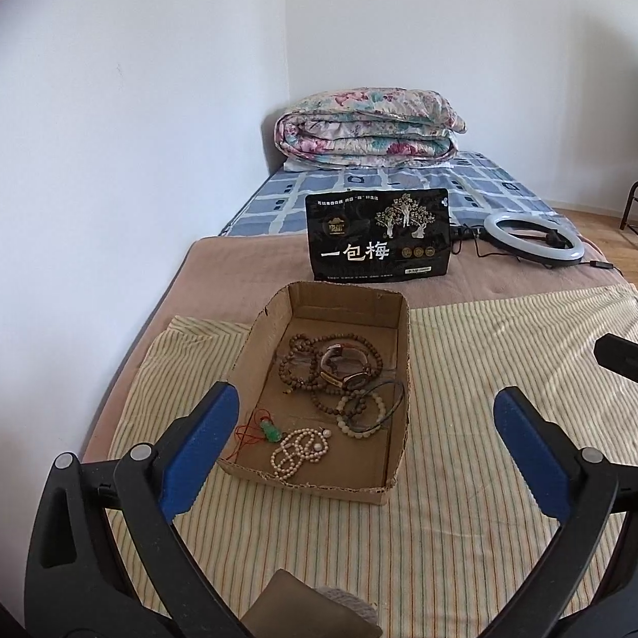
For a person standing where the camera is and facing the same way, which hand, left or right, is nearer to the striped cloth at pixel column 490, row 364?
right

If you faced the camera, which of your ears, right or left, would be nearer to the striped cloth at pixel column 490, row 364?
left

